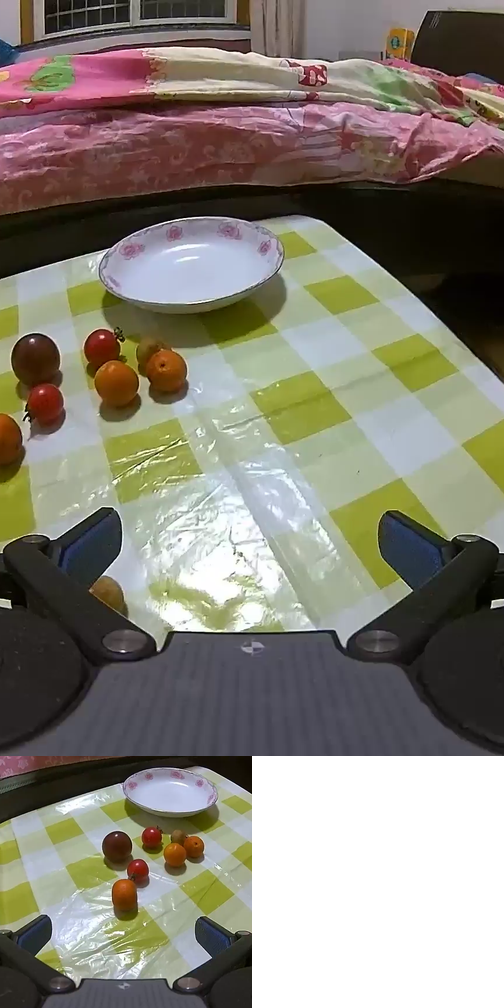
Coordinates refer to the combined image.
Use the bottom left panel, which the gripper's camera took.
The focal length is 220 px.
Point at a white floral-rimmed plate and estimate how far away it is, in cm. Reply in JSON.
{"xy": [207, 791], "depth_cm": 40.7}
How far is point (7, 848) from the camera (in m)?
0.341
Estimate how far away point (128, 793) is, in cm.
40.7
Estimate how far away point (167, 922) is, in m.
0.243
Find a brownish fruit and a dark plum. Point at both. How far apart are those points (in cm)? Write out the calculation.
Brownish fruit: at (178, 836), depth: about 32.2 cm
Dark plum: at (116, 846), depth: about 29.6 cm
Difference across the image: about 9.4 cm
Depth difference = 32.2 - 29.6 = 2.6 cm
Distance = sqrt(difference across the image^2 + depth difference^2) = sqrt(9.4^2 + 2.6^2) = 9.8 cm
